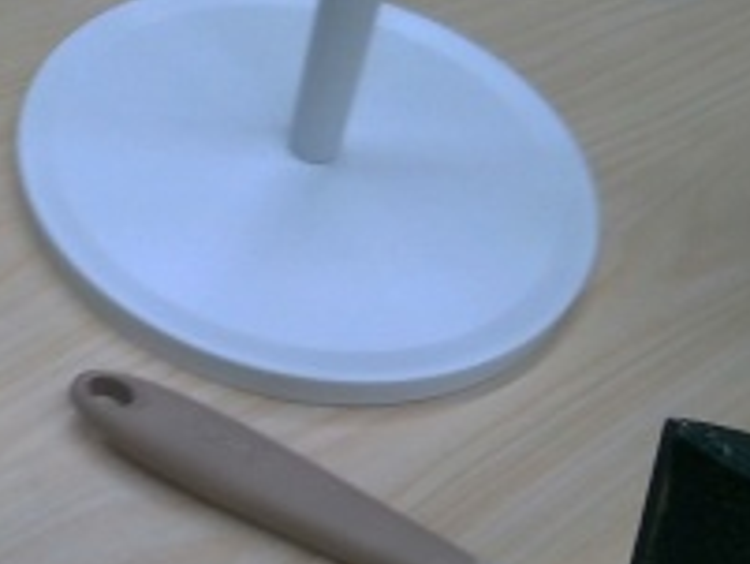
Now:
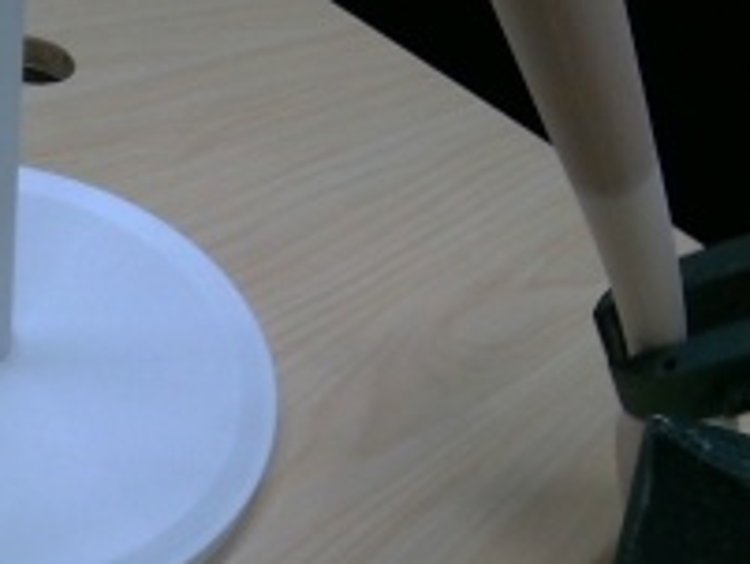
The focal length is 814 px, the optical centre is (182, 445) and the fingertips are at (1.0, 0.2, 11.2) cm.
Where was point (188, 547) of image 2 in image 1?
[513, 337]
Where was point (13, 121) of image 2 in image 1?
out of view
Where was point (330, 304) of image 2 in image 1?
[644, 134]
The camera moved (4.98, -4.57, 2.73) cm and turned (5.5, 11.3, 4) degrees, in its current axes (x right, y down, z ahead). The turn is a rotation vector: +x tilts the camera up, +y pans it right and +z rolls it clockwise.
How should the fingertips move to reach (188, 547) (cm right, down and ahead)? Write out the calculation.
Same point in image 1: (513, 337)
Lens distortion: small
Corrected for the turn = (513, 337) rotated by (-5.5, -11.3, -4) degrees = (331, 404)
Parallax in x = 331 - 188 = 143 px
Pixels from centre = 331 - 182 = 149 px
Depth = (focal length · move right - pixels from centre · move ahead) / parallax = (814 · 4.98 - 149 · 2.73) / 143 = (4053.72 - 406.77) / 143 = 3646.95 / 143 = 25.5 cm
Right of the camera = (x - centre x) · depth / focal length = (188 - 182) · 25.5 / 814 = 0.2 cm
Down from the camera = (y - centre y) · depth / focal length = (547 - 445) · 25.5 / 814 = 3.2 cm
From the fingertips = (right, down, depth) - fingertips = (0.2, 3.2, 25.5) - (1.0, 0.2, 11.2) = (-0.8, 3.0, 14.3) cm
Between the fingers? no
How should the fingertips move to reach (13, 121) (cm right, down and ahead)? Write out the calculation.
Same point in image 1: out of view, so can't triangulate
Estimated depth ≈ 21.0 cm
Right of the camera = (x - centre x) · depth / focal length = (13 - 182) · 21.0 / 814 = -4.4 cm
Down from the camera = (y - centre y) · depth / focal length = (121 - 445) · 21.0 / 814 = -8.4 cm
From the fingertips = (right, down, depth) - fingertips = (-4.4, -8.4, 21.0) - (1.0, 0.2, 11.2) = (-5.4, -8.6, 9.8) cm
Between the fingers? no
